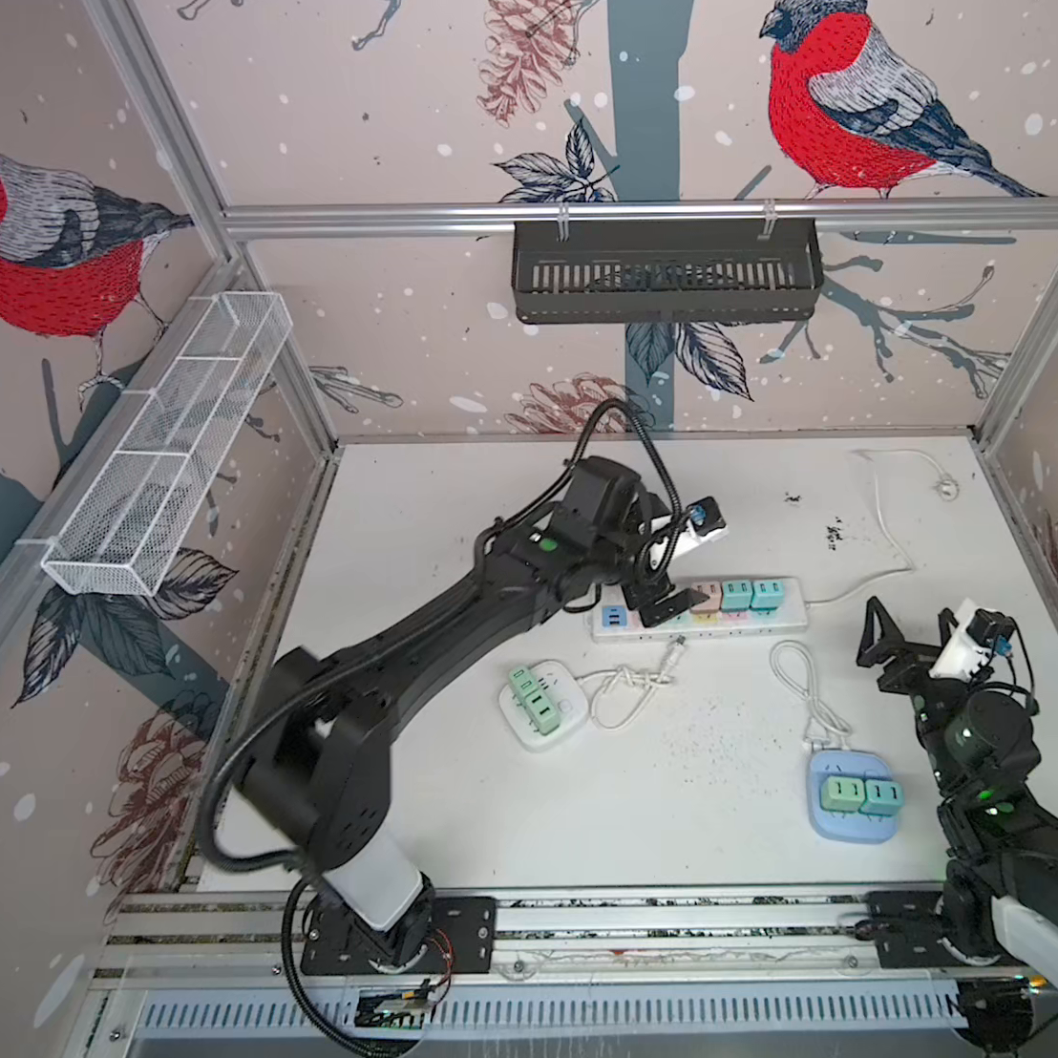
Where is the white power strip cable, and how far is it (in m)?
(872, 544), 1.083 m
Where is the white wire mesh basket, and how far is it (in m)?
(154, 462), 0.778 m
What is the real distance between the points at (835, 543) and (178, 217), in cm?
102.2
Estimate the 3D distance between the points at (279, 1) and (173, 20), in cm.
12.2
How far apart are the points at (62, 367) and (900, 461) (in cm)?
114.7
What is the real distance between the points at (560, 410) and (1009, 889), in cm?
91.8
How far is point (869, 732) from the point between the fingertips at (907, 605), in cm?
18.5
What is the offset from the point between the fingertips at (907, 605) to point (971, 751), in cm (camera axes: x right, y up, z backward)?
-1.8, -10.3, 18.4
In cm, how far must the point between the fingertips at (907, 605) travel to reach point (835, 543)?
27.0
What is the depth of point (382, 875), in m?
0.591
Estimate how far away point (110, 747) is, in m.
0.785
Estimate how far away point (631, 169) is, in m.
0.934
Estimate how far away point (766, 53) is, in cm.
82.9
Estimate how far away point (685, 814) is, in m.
0.838
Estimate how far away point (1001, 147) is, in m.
0.903
